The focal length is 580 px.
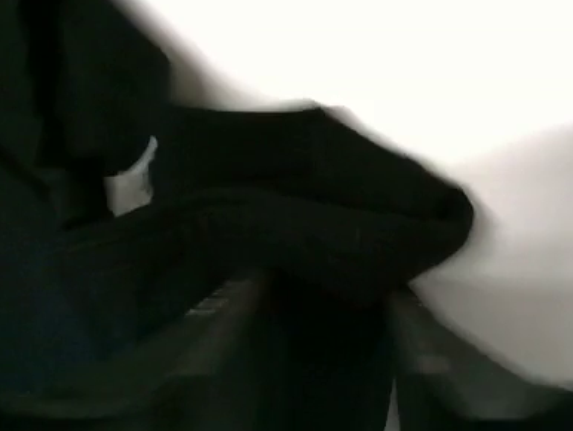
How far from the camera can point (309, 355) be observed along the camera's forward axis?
6.30 inches

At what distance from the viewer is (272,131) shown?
16.1 cm

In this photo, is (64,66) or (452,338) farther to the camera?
(64,66)

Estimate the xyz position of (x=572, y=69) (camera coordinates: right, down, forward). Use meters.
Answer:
(0.069, -0.035, 0.134)

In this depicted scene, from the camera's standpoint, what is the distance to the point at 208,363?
9.1cm

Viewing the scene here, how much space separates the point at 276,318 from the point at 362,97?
6.5 centimetres

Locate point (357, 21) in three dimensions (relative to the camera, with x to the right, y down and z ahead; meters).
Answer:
(0.019, -0.053, 0.158)

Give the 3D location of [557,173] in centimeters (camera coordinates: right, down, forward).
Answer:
(6.8, -1.1, 13.9)

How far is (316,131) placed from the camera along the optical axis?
0.158 m

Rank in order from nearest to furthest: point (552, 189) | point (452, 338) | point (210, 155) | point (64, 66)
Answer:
1. point (452, 338)
2. point (552, 189)
3. point (210, 155)
4. point (64, 66)

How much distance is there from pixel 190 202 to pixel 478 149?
0.265 feet

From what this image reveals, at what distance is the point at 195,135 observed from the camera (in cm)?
16.8

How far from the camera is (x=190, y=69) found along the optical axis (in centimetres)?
18.4

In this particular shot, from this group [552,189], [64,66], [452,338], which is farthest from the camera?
[64,66]

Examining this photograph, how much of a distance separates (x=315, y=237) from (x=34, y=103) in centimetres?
11.1

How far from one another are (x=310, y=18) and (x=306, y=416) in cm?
11.3

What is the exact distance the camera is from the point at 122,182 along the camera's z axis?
0.196 meters

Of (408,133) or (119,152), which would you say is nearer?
(408,133)

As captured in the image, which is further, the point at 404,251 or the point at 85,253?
the point at 85,253

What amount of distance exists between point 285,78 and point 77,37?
0.070 metres

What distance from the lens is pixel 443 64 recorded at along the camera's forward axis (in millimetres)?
149

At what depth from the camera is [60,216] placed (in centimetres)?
20.1

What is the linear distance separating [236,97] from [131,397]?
11.9cm
